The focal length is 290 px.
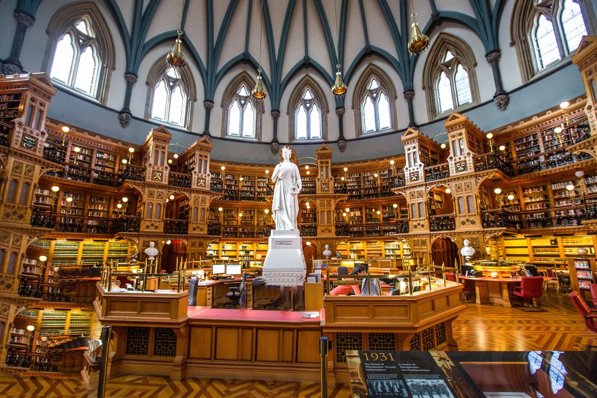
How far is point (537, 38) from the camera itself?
14172 mm

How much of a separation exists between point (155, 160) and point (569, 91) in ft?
64.3

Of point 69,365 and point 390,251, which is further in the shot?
point 390,251

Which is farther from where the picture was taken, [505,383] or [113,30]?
[113,30]

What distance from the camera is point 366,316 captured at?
414 centimetres

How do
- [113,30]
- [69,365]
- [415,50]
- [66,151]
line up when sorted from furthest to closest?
[113,30] → [66,151] → [69,365] → [415,50]

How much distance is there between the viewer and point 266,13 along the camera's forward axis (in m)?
20.4

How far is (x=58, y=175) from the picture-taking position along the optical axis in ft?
42.4

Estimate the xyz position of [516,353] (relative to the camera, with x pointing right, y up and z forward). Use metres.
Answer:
(1.45, -1.03, 1.91)

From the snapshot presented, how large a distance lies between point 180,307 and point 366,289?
288cm

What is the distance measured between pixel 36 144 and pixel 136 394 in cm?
1130

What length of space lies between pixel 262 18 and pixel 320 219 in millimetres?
14967

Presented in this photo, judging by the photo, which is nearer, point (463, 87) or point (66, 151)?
point (66, 151)

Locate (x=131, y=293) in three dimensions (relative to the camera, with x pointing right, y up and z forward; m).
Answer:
(-2.62, -1.49, 4.53)

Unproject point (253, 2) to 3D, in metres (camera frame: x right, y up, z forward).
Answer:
(-3.18, 13.79, 20.16)

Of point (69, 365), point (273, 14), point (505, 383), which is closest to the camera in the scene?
point (505, 383)

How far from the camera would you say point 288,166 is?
8422 millimetres

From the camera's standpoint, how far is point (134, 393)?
3.74m

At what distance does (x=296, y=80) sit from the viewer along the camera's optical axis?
21625mm

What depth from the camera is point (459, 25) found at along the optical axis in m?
16.9

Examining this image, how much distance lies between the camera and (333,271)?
11.6 metres

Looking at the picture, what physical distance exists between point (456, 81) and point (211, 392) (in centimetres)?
1985

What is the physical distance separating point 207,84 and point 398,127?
43.5ft
